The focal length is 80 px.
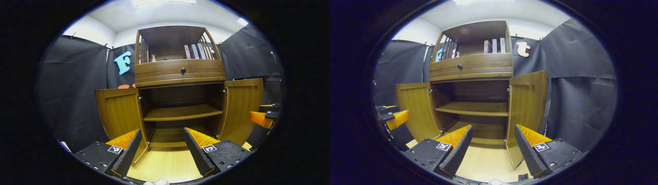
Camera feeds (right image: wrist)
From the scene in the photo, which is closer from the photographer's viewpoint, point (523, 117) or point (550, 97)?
point (523, 117)

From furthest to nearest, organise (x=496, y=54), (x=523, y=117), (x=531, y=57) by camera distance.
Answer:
(x=531, y=57)
(x=496, y=54)
(x=523, y=117)

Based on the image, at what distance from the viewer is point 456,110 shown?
0.42 metres

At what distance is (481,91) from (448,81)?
328 mm

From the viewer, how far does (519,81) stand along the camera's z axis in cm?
21.6

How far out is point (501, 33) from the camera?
551 millimetres

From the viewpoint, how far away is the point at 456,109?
43.3cm

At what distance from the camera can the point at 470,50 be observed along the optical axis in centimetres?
79.6

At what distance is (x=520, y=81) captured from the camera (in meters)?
0.21

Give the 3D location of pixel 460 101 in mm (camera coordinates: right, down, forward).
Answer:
(-274, 62, 629)

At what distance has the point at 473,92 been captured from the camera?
2.177ft

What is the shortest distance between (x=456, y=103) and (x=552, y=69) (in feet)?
3.93

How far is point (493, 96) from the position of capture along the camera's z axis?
2.168 feet

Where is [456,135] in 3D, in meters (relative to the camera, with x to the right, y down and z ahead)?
(-0.057, 0.070, 0.099)

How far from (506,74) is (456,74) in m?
0.23

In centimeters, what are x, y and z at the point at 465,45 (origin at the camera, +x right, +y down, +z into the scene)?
(-35.7, -67.4, 78.2)

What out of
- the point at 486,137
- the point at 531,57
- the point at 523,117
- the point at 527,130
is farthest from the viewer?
the point at 531,57

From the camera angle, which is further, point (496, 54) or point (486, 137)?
point (486, 137)

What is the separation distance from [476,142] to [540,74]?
511 mm

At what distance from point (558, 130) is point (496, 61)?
1.09 meters

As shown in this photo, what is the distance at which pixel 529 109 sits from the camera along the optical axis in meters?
0.16

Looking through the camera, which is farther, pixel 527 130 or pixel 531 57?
pixel 531 57

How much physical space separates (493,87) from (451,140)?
591mm
